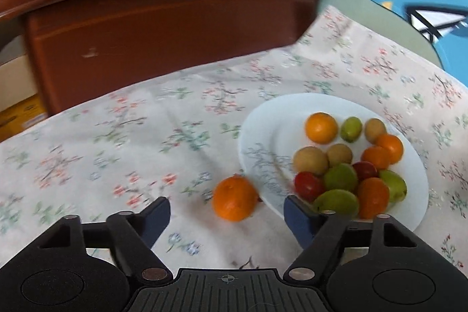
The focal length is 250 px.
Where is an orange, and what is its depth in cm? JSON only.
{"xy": [234, 200], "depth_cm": 17.2}
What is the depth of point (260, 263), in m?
0.158
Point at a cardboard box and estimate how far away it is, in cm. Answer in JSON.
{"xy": [15, 90], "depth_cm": 28.3}
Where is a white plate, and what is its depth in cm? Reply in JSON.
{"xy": [272, 134], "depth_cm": 24.8}
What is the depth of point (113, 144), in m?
0.232
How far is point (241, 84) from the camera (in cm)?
31.1
